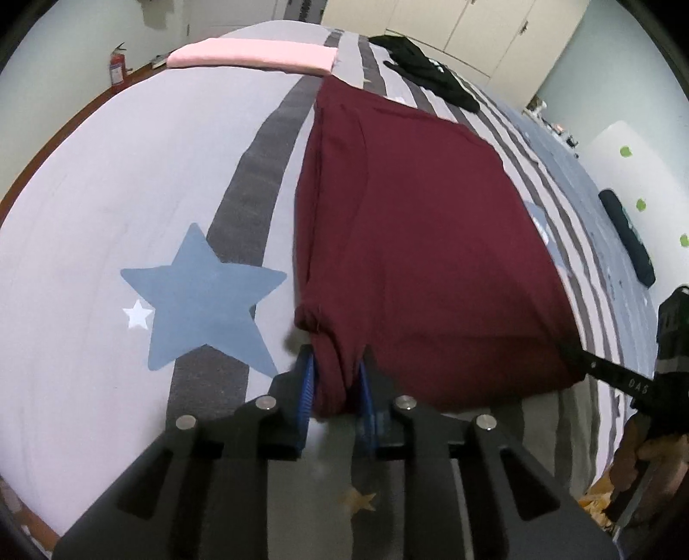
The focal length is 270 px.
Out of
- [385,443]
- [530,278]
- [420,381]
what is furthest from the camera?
[530,278]

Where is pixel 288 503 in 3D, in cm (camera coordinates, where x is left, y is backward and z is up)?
(2.5, -9.8, -11.3)

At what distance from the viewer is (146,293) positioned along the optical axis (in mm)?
131

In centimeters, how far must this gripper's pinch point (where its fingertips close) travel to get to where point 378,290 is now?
4.2

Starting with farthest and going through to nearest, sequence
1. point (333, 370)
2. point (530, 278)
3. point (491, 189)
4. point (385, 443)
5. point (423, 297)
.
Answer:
point (491, 189), point (530, 278), point (423, 297), point (333, 370), point (385, 443)

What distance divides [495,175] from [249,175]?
0.300 m

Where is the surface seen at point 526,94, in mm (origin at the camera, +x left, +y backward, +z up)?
(-1396, -1202, 1373)

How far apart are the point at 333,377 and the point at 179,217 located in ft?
0.494

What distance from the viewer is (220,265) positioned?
0.153m

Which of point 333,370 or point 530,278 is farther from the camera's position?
point 530,278

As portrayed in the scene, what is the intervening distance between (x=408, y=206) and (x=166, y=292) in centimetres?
17.8

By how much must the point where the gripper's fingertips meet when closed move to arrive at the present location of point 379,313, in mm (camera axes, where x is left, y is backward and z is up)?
(-23, -13, 17)

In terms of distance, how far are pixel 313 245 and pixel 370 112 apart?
218 mm

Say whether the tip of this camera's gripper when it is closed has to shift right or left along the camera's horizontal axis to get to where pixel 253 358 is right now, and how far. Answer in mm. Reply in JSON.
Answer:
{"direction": "left", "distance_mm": 44}

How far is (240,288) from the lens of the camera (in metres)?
0.149

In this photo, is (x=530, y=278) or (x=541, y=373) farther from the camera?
(x=530, y=278)

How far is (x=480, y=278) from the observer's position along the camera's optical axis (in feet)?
0.584

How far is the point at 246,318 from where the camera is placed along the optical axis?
0.141m

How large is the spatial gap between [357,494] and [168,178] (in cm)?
26.0

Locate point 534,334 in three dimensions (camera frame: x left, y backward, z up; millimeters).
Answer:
(-162, -172, -44)

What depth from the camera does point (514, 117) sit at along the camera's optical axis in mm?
708

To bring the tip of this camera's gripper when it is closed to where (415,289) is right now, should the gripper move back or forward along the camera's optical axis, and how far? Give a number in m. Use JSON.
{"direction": "forward", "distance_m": 0.028}

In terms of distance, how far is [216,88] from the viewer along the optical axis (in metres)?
0.269

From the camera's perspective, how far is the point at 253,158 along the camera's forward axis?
206mm

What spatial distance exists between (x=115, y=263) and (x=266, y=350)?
0.402 feet

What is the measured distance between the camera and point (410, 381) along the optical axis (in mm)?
133
